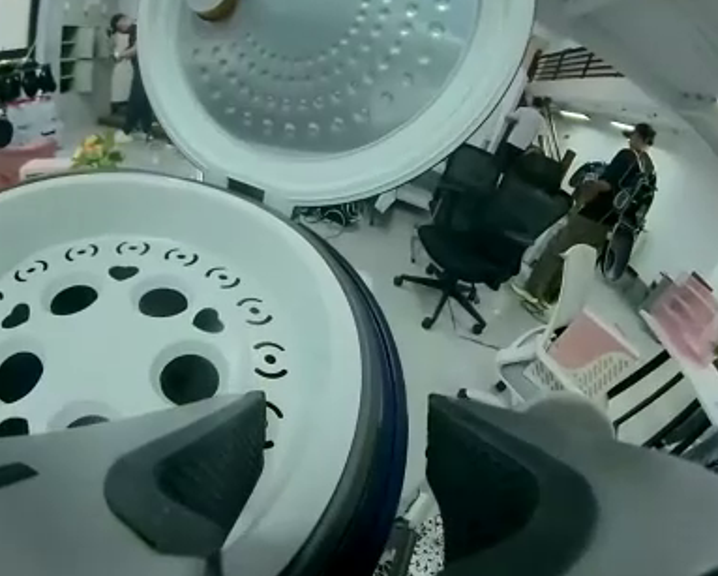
Query: which one closer to camera, the point at (507, 288) or the point at (567, 376)?
Result: point at (567, 376)
Query: Please compute the straight-line distance between the point at (507, 288) and the point at (443, 297). Report lengths in meters.
Result: 1.08
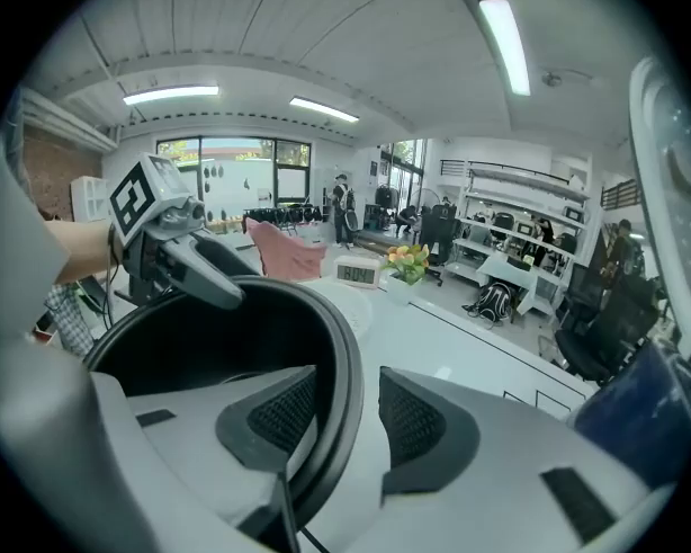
Query: which one closer to camera, the point at (358, 139) or the pot near (213, 339)?
Result: pot near (213, 339)
Query: Please compute the straight-line distance between the point at (235, 159) and the point at (227, 164). Report lengths in meters.
Result: 0.22
